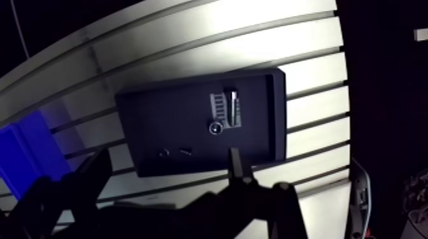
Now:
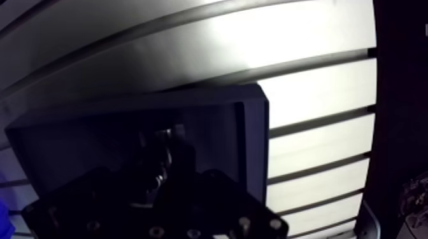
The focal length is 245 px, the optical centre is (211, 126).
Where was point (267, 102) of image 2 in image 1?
[284, 73]
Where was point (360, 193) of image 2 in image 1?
[348, 144]
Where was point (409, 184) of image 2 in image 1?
[409, 181]
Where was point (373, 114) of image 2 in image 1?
[346, 86]
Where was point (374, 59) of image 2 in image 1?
[343, 52]
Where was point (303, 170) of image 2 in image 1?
[307, 124]
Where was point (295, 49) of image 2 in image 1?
[297, 49]
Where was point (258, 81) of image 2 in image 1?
[277, 66]
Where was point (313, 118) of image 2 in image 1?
[309, 88]
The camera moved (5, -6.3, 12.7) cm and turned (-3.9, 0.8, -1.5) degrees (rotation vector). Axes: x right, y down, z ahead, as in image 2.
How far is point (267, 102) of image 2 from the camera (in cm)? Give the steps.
Same point in image 1: (284, 73)
Lens distortion: small
Without the rotation = (284, 73) rotated by (3.9, -0.8, 1.5) degrees = (283, 57)
Parallax in y = 57 − 102 = -45 px
Pixels from centre = 57 − 126 = -69 px
Depth = (focal length × move down − pixels from centre × move ahead) ÷ parallax = (245 × (-6.3) − (-69) × 12.7) ÷ (-45) = (-1543.5 − (-876.3)) ÷ (-45) = -667.2 ÷ (-45) = 14.8 cm
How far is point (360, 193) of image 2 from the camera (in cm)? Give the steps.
Same point in image 1: (348, 144)
Lens distortion: too large to triangulate
Depth by eye ≈ 22.6 cm
